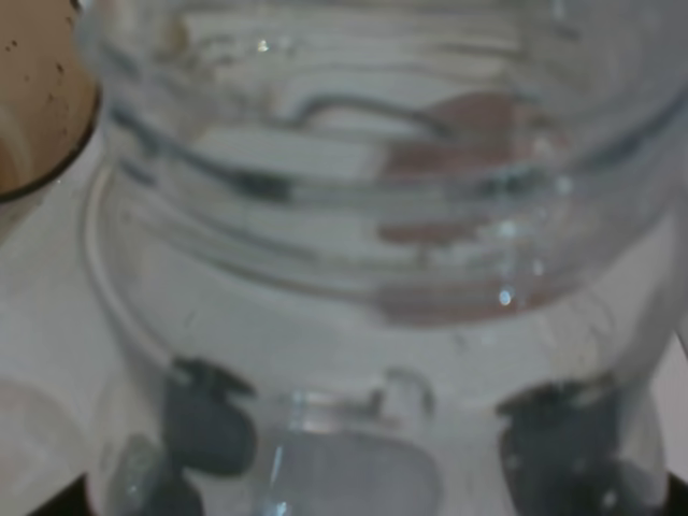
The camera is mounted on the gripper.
Question: How far off is pixel (72, 270) from whoever took this picture? Tell me briefly.
Answer: Depth: 0.242 metres.

Question: How far off is pixel (79, 425) from whoever took this picture? Tell me briefly.
Answer: Depth: 0.238 metres.

Question: How far off is pixel (11, 357) from whoever took this picture? Tell me briefly.
Answer: Depth: 0.229 metres.

Question: How far off is pixel (71, 268) from whoever took this picture? Tell me briefly.
Answer: Depth: 0.241 metres.

